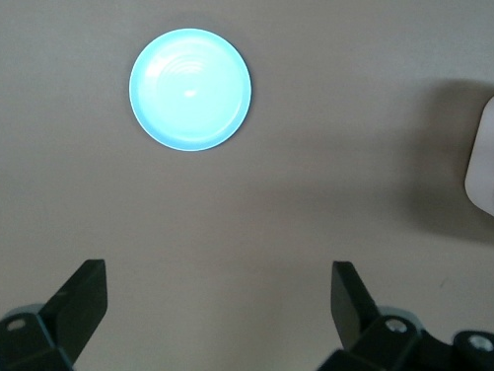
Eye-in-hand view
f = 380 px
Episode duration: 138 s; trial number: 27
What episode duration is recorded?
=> 138 s
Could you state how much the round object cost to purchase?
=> The photo does not reveal its price.
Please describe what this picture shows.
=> A round, light blue object and part of a white object with a rounded corner rest on a plain greyish surface, with two black gripper fingers visible at the bottom.
Find the true width of the blue plate near 189,90. I need it in mm. No need to be exact. Leave out the unit.
=> 186
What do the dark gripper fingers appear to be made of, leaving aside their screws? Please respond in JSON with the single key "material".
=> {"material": "plastic"}
